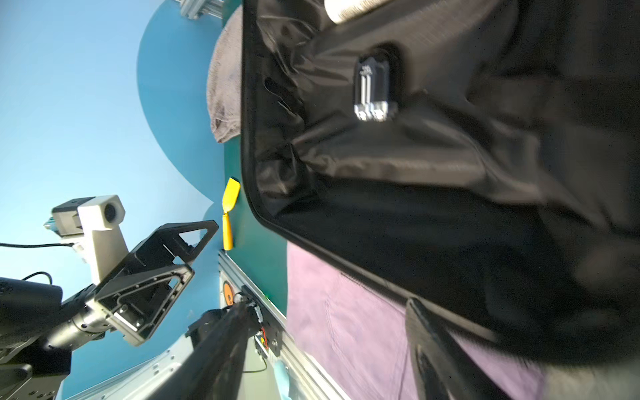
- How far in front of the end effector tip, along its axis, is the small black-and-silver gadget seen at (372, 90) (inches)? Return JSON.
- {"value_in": 8.0}
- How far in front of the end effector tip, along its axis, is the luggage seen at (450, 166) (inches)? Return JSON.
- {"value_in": 5.0}
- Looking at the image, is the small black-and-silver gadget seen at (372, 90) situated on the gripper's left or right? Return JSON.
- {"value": "right"}
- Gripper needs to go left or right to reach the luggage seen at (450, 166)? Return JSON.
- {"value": "right"}
